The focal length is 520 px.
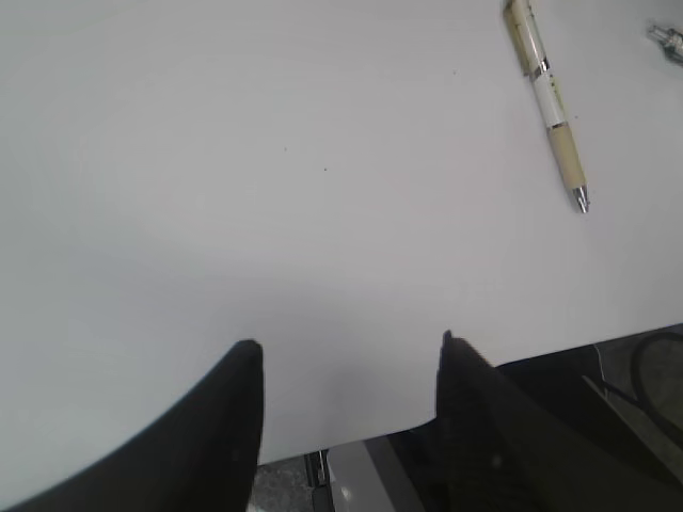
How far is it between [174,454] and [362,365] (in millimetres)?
236

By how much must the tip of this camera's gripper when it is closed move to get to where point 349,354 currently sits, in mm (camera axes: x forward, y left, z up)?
(183, -2, -35)

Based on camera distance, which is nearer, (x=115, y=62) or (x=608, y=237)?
(x=115, y=62)

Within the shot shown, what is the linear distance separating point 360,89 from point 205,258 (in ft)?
0.435

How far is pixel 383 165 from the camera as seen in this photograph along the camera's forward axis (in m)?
0.308

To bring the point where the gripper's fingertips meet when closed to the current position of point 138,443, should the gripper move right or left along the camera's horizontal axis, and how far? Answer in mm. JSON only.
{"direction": "left", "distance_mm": 32}

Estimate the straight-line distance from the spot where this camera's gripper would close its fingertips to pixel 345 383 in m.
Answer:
0.189

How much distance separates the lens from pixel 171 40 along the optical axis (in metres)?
0.296

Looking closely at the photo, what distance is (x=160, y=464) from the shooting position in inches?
2.83

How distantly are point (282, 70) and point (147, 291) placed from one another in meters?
0.146

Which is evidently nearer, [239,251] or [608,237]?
[239,251]

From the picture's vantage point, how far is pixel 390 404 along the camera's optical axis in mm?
305

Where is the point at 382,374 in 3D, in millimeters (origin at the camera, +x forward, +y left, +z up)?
(305, -23, -79)

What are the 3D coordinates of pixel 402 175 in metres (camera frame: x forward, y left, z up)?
(0.310, -0.036, 0.037)

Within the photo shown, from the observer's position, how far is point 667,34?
1.074 feet

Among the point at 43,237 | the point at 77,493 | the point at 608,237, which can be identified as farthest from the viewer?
the point at 608,237

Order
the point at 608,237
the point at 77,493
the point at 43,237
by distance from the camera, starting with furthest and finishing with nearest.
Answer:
the point at 608,237 > the point at 43,237 > the point at 77,493

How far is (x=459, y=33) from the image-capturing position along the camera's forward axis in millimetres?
316

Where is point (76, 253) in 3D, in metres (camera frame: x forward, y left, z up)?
(0.287, 0.144, -0.008)

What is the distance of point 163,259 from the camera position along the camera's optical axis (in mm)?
293

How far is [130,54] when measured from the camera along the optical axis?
0.963ft

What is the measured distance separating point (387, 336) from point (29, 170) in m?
0.218

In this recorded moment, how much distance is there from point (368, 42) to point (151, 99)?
0.129 m

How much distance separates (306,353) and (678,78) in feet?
0.939

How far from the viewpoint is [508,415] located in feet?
0.280

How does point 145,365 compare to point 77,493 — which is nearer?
point 77,493

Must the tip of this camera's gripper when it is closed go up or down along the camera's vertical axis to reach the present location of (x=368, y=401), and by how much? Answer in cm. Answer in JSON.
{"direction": "down", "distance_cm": 6.2}
